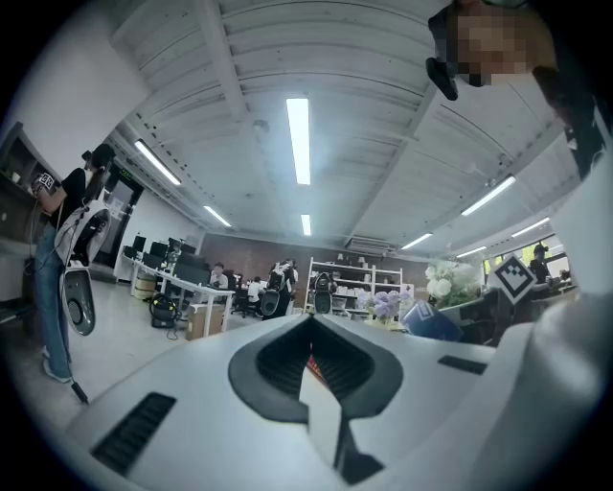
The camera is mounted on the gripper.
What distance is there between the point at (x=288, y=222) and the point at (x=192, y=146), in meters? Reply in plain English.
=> My estimate is 3.1 m.
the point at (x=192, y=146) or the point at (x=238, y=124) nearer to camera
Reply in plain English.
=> The point at (x=238, y=124) is closer.
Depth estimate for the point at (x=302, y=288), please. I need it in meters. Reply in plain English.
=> The depth is 4.4 m.
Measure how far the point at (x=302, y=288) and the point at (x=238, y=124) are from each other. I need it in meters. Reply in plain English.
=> Somewhere around 4.2 m.
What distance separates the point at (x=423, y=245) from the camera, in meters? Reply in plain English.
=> Somewhere near 4.3 m.
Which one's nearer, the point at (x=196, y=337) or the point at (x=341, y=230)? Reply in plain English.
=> That would be the point at (x=196, y=337).
